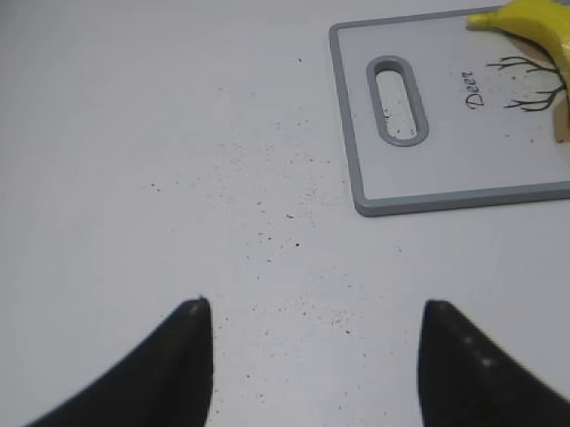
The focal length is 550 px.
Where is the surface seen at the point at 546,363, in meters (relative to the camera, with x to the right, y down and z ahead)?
(0.155, 0.088, 0.329)

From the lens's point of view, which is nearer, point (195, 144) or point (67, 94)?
point (195, 144)

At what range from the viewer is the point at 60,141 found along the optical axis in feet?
1.58

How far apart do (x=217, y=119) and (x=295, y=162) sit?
0.09 m

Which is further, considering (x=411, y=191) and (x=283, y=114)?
(x=283, y=114)

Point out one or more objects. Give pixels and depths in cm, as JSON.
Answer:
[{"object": "board", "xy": [450, 171], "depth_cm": 41.4}]

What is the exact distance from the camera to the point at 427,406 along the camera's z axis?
0.11 meters

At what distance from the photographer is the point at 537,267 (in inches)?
14.41

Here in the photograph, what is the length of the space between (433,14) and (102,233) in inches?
14.19

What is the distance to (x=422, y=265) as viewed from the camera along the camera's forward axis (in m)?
0.38

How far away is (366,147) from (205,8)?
261mm

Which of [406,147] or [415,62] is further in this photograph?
[415,62]

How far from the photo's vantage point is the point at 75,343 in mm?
369

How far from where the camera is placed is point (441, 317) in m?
0.11

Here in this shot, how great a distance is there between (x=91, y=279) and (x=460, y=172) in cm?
27.7

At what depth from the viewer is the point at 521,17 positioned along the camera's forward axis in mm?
474

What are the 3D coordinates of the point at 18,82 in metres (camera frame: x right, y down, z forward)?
(-0.251, -0.124, 0.535)

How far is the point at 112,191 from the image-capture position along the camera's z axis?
0.44 meters
